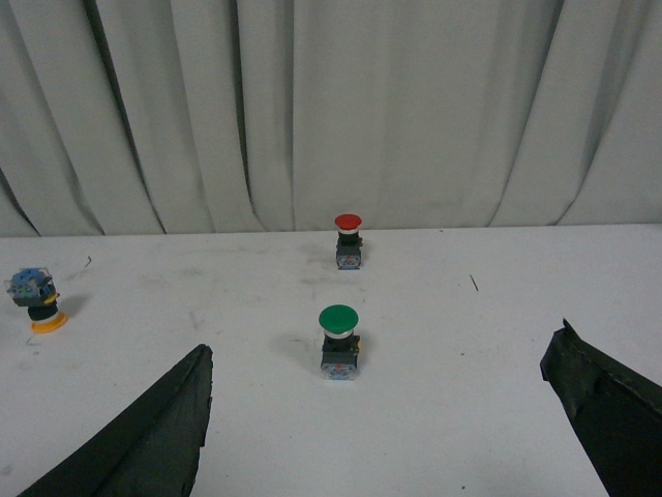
The image puts the spot at pixel (92,70) at a depth of 551 mm.
Along the camera's viewing axis, the spot at pixel (102,351) is 474 mm out.
The depth of the spot at pixel (273,111) is 570 mm.
From the viewpoint of this photo, the yellow button at pixel (36,300) is 475 mm away.
